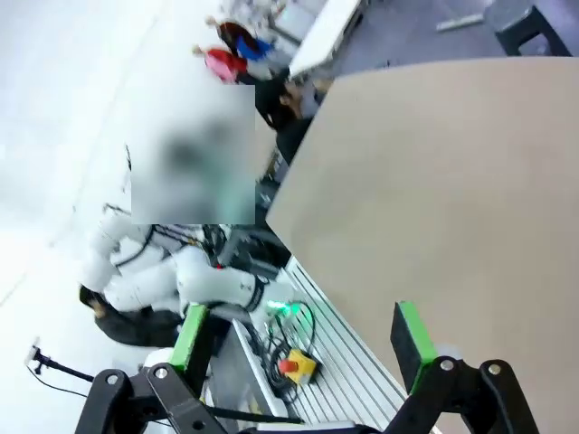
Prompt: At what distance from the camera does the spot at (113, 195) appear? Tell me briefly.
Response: I'd say 4.40 m.

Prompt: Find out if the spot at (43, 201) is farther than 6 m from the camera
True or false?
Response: False

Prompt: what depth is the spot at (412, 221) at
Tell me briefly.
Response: 0.57 m or so.

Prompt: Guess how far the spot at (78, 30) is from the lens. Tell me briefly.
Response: Its depth is about 3.30 m.

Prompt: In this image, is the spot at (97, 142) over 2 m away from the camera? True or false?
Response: True

